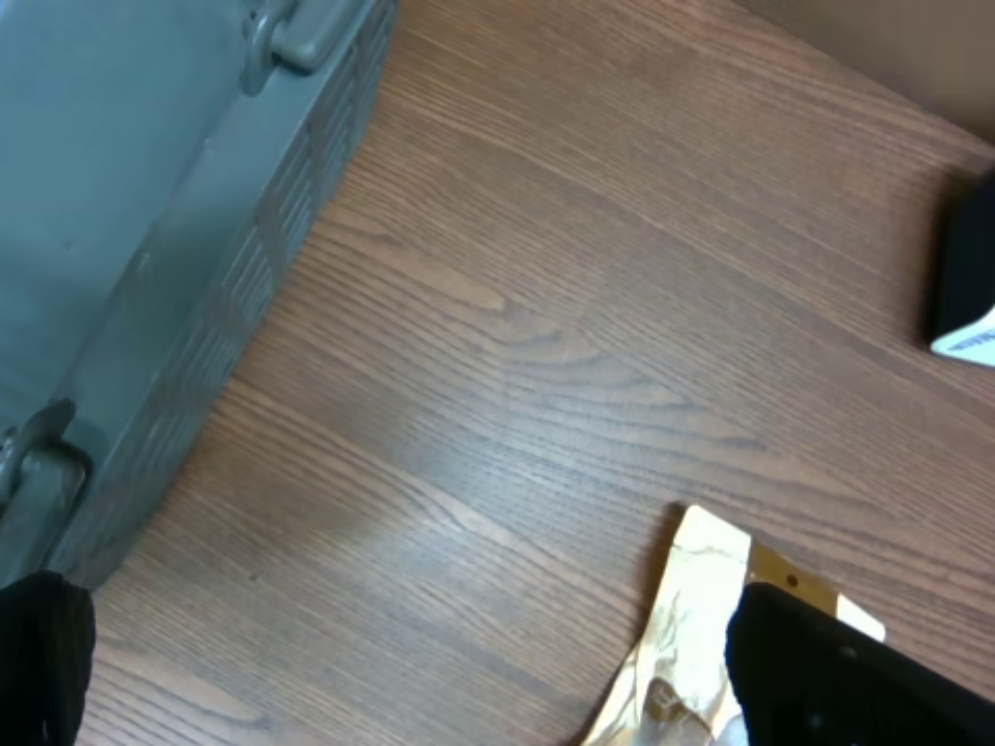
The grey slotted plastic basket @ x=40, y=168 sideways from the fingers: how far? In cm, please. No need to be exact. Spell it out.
left by twenty-two centimetres

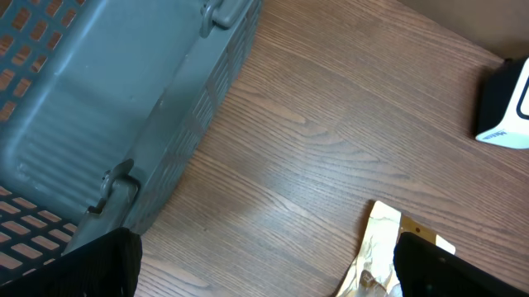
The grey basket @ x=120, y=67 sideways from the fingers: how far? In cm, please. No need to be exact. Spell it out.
left by twenty-two centimetres

